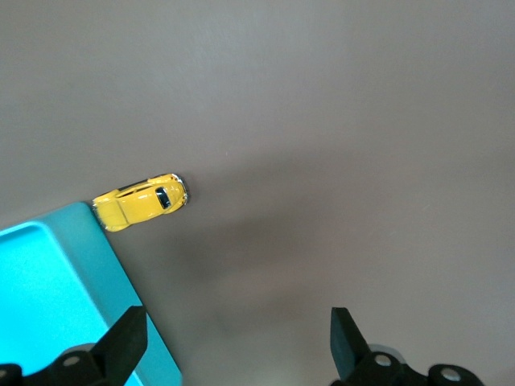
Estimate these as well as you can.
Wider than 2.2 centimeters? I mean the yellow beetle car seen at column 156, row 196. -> Yes.
